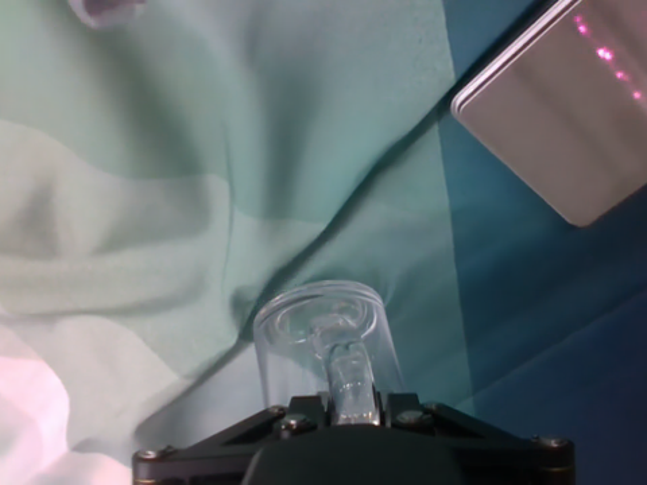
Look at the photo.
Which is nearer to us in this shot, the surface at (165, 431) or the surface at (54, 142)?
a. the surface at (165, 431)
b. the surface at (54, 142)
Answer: b
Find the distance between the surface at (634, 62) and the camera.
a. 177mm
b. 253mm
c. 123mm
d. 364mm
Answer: b
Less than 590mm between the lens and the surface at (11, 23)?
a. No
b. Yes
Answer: b
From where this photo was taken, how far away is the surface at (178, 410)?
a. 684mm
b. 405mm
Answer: b
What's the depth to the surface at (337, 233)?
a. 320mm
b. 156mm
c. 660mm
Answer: a
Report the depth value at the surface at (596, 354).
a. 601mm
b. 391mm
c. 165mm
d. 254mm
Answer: b
